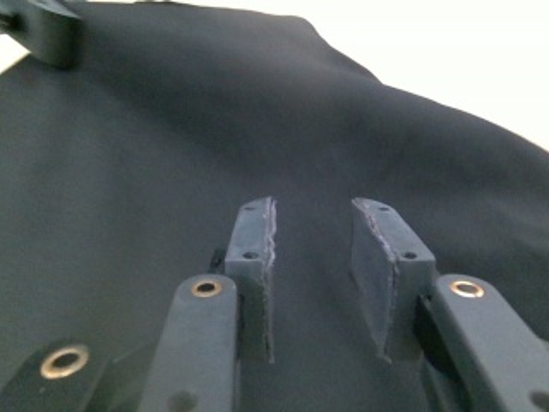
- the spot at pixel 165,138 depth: 211 mm
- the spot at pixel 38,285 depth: 173 mm
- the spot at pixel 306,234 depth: 192 mm
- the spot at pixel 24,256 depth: 177 mm
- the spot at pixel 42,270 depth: 176 mm
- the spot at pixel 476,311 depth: 62 mm
